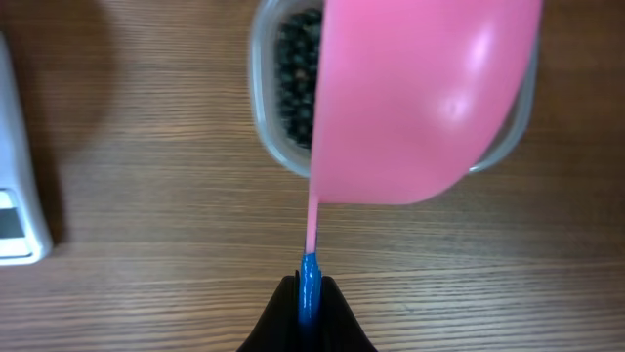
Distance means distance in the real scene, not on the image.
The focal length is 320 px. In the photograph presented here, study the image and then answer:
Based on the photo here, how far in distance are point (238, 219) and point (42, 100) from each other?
0.169 metres

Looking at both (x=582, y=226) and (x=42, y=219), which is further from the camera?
(x=582, y=226)

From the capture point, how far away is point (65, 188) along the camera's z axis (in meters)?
0.245

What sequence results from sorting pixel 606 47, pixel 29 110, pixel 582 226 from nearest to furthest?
pixel 29 110, pixel 606 47, pixel 582 226

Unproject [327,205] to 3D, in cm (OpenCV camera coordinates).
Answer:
(1.5, 2.5, 26.4)

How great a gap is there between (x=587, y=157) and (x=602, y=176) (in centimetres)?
2.4

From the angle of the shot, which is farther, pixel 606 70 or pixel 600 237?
pixel 600 237

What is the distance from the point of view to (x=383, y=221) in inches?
10.62

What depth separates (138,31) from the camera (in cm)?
22.7

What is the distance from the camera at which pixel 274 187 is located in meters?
0.257

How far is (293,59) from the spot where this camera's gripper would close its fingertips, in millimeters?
146

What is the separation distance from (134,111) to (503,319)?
14.65 inches

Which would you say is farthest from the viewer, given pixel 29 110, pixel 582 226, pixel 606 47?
pixel 582 226

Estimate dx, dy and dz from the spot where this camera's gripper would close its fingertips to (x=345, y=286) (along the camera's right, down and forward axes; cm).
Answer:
(3.2, 6.2, 18.4)

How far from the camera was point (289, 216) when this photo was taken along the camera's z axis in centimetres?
26.3

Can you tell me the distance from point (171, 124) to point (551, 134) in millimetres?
311

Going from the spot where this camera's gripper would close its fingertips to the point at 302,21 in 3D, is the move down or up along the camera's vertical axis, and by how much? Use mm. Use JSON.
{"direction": "up", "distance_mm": 128}

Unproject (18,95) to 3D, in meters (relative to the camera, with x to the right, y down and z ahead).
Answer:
(-0.209, -0.058, 0.225)

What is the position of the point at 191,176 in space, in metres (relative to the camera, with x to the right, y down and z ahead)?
(-0.093, 0.001, 0.250)

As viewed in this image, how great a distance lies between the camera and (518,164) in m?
0.269

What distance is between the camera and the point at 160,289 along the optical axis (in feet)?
0.876

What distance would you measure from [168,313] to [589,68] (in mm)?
408

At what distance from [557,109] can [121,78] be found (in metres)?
0.347

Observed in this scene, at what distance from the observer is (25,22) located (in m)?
0.220

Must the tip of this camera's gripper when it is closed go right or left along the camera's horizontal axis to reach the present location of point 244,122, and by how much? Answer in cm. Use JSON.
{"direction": "left", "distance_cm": 5.0}

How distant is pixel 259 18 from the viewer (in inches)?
6.44

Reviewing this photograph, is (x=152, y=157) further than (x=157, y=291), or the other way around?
(x=157, y=291)
